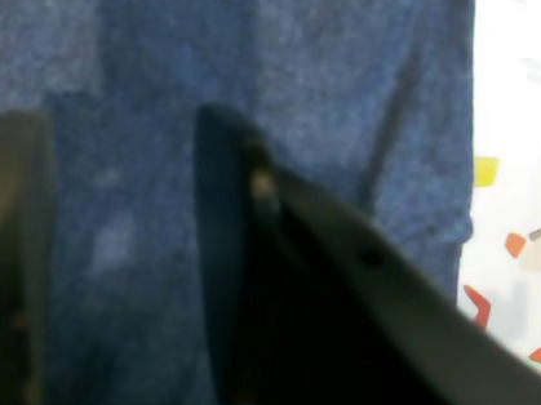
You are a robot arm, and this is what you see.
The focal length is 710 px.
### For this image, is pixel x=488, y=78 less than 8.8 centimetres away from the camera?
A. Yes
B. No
B. No

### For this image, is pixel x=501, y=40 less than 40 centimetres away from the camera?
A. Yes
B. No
A. Yes

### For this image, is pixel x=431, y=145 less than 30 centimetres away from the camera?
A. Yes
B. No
A. Yes

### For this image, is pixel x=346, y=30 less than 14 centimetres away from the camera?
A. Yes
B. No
B. No

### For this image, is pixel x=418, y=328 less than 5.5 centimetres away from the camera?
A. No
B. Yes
A. No

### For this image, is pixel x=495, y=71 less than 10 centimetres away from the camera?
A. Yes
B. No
B. No

